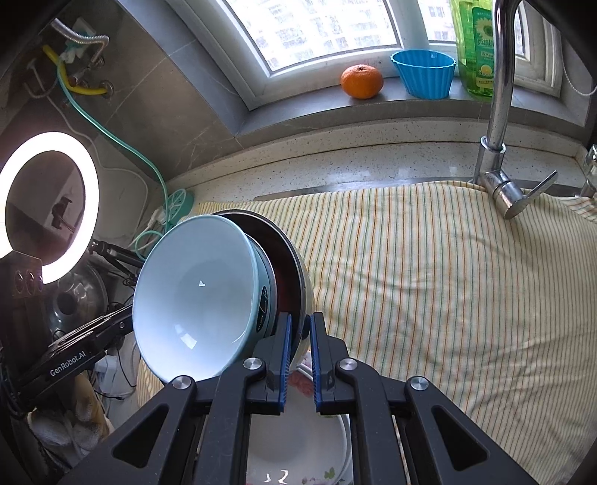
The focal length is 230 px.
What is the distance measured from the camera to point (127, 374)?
397 mm

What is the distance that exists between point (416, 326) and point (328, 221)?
0.176 m

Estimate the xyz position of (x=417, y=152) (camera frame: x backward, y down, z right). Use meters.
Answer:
(-0.338, -0.189, 0.207)

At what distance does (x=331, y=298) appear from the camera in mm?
257

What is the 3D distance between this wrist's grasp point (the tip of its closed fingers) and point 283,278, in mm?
28

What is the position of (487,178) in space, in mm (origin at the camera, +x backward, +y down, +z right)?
(-207, -102, 237)

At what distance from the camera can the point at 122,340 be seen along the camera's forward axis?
0.447m

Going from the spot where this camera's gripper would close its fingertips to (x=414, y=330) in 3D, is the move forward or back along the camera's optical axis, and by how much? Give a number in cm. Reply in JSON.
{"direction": "forward", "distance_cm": 7.9}

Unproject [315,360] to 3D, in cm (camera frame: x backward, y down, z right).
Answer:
(-8.4, 3.9, 0.6)

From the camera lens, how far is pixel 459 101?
0.247 m

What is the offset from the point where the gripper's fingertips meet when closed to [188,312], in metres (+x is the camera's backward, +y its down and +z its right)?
(-0.018, 0.001, -0.080)

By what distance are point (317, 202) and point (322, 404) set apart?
29.7 centimetres

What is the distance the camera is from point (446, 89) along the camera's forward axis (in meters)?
0.240

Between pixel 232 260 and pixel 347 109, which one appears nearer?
pixel 232 260

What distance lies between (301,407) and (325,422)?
3.0 cm

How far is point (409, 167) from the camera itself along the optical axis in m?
0.332

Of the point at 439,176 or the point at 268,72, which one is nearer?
the point at 439,176

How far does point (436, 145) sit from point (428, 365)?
361 millimetres

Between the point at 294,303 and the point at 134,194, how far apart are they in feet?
2.175

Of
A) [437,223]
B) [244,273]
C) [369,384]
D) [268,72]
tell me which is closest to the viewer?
[369,384]

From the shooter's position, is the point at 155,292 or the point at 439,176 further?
the point at 439,176

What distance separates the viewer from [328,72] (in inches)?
13.93

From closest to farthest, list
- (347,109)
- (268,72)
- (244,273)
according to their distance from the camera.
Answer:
(244,273) < (347,109) < (268,72)

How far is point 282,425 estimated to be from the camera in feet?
0.654

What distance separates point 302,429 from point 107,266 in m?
0.682

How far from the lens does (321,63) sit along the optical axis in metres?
0.341

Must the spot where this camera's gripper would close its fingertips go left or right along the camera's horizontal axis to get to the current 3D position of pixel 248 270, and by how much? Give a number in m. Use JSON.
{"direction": "left", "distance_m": 0.031}
